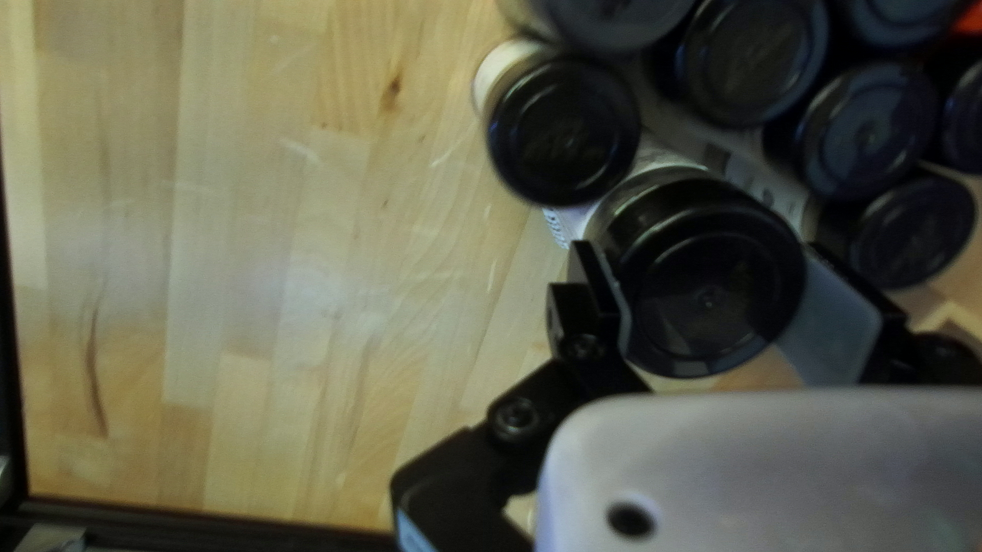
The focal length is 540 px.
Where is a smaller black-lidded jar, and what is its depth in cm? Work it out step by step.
Location: (734, 64)
Opposite edges: (648, 63), (822, 63)
Apparent span = 822 - 648 = 174 px
Real span ≈ 4.7 cm
Depth = focal length · real span / apparent span = 540 · 4.7 / 174 = 14.6 cm
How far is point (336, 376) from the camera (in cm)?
31.6
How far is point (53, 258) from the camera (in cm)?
26.7
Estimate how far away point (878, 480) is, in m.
0.072
